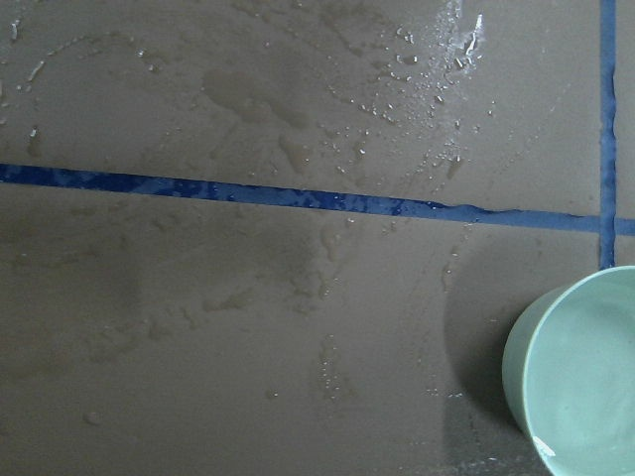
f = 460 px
Relative to the camera, point 625,79 sits at a depth of 27.5 cm.
From the viewpoint of this photo, point 91,406 is 23.8 cm away.
Judging by eye, point 508,399 is 24.4 cm from the camera.
The Euclidean distance from point 374,237 to point 387,363 measures 6.9 cm.
Point 374,237 appears at a camera distance of 25.6 cm.
In camera coordinates, point 387,363 has a depth of 25.3 cm.
